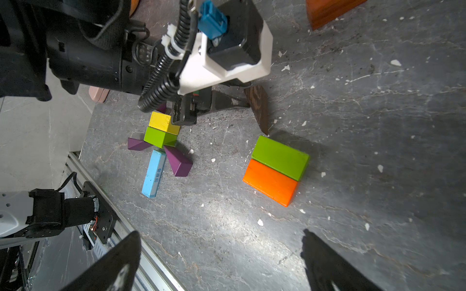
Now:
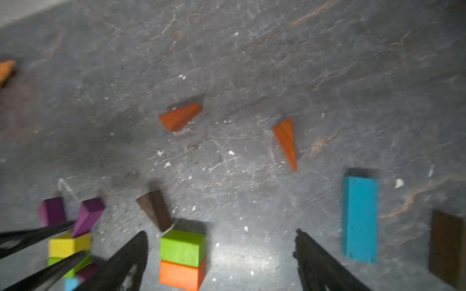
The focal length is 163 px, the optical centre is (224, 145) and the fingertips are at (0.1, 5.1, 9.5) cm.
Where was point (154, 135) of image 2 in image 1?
[280, 33]
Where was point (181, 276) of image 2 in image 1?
[271, 182]
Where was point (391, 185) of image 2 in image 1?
out of view
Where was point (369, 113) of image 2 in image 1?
out of view
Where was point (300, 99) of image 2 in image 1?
out of view
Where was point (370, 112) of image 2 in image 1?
out of view
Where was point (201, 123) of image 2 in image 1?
[356, 21]
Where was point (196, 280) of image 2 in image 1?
[289, 194]
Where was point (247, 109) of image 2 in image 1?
out of view
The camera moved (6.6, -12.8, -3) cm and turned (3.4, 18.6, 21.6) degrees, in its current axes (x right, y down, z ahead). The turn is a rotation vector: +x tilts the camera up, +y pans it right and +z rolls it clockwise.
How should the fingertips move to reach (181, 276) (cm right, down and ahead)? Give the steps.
Match in image 1: (271, 182)
Lens distortion: small, but non-square pixels can throw off triangulation
Depth by eye ≈ 22.4 cm
Right of the camera ≈ -5.9 cm
Down from the camera ≈ 16.7 cm
Offset = (right, down, depth) − fingertips = (-5.9, 16.7, 22.4) − (0.1, 5.1, 9.5) = (-6.0, 11.6, 12.9) cm
Between the fingers? no
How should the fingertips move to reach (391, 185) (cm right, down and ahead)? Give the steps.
Match in image 1: out of view, so can't triangulate
Depth by eye ≈ 19.8 cm
Right of the camera ≈ 20.3 cm
Down from the camera ≈ 4.5 cm
Offset = (right, down, depth) − fingertips = (20.3, 4.5, 19.8) − (0.1, 5.1, 9.5) = (20.2, -0.6, 10.3) cm
Between the fingers? no
